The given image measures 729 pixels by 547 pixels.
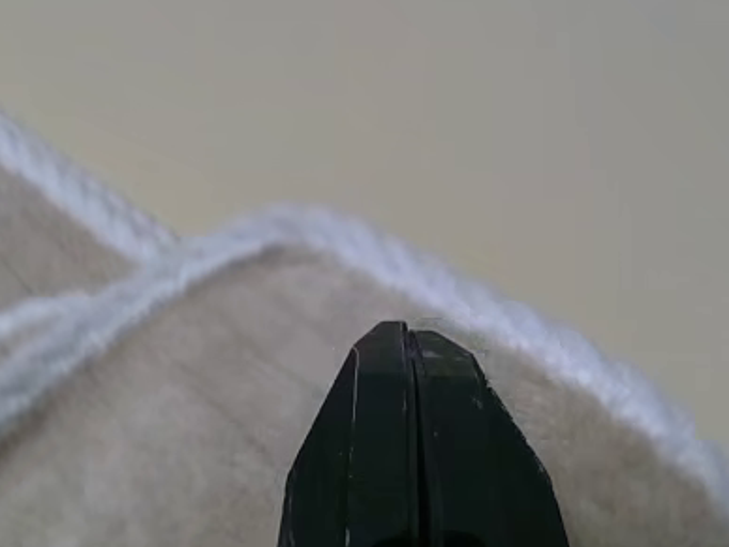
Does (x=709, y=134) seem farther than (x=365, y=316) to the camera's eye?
Yes

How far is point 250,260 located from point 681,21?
9.86 inches

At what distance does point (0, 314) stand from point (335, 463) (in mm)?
126

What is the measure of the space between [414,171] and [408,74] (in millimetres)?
57

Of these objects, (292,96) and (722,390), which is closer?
(722,390)

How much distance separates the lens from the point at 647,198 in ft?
0.807

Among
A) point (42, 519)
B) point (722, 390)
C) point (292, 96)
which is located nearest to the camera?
point (42, 519)

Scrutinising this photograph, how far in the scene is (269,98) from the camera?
26.7 centimetres

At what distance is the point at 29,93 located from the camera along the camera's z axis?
0.259 m

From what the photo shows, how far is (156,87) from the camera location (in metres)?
0.268

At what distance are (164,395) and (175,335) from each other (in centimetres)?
1.5

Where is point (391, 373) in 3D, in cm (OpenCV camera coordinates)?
(0.4, 1.4, 10.5)

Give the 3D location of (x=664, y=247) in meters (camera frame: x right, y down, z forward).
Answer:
(0.091, -0.008, 0.231)

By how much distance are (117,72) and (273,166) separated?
0.263 feet

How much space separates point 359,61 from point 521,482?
229mm

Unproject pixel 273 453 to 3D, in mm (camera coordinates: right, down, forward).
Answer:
(-18, 35, 141)

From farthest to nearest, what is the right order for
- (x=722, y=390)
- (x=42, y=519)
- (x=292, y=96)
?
1. (x=292, y=96)
2. (x=722, y=390)
3. (x=42, y=519)

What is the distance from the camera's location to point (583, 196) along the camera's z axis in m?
0.244

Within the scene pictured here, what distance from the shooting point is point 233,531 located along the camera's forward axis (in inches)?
5.18

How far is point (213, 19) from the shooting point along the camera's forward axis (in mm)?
303

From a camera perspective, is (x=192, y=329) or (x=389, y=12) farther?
(x=389, y=12)

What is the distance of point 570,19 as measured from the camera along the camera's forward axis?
1.057 ft

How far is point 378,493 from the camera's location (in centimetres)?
8.2
